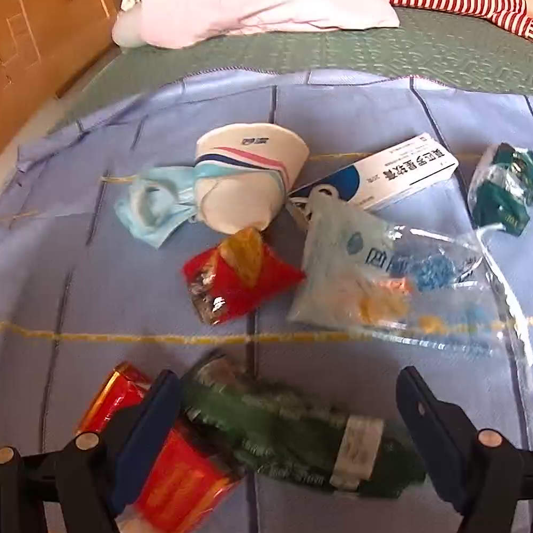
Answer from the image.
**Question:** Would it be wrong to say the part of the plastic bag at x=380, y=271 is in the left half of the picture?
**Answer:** yes

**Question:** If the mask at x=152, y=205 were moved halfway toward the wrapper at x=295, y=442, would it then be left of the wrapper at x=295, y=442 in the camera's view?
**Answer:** yes

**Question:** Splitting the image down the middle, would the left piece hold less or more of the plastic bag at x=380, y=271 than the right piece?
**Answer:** less

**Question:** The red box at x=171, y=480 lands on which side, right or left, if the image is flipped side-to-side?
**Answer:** right

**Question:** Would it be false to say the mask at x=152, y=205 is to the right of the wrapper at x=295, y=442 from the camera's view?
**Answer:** yes

